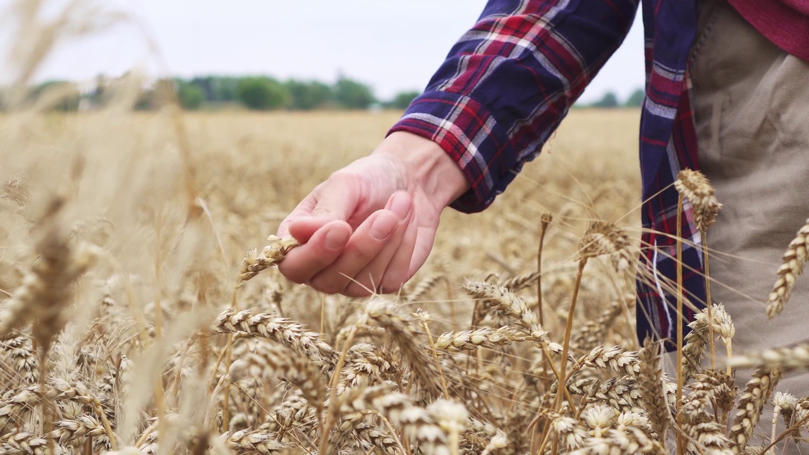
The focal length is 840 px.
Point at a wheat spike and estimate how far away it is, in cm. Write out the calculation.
Pixel: (751, 406)
Endpoints: (733, 450), (768, 369)
Span in pixels = √((768 - 733)² + (450 - 369)²) = 88 px
Actual span ≈ 6.5 cm
Depth = focal length · actual span / span in pixels = 840 · 6.5 / 88 = 62.0 cm
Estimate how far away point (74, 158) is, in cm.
50.4
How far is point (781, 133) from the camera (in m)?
0.805
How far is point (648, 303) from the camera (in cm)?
91.4
